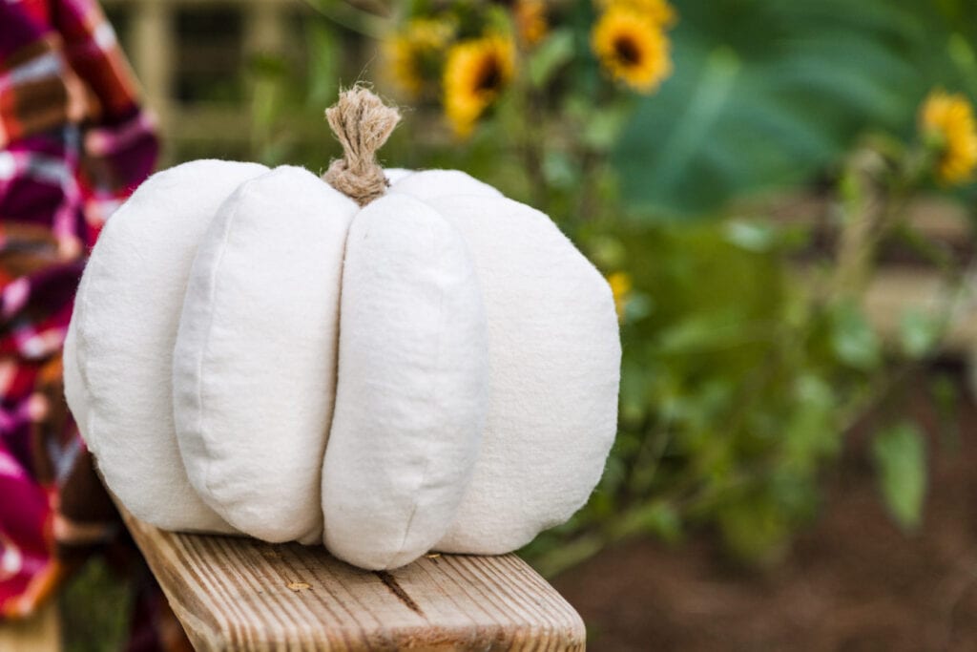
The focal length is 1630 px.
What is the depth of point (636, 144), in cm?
164.1
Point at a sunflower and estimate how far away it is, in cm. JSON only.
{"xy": [476, 79], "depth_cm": 115.2}
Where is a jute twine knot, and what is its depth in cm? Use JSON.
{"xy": [360, 143], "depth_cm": 67.7}
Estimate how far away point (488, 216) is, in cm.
66.9
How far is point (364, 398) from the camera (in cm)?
62.1
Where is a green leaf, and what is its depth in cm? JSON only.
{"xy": [902, 473], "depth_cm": 134.2}
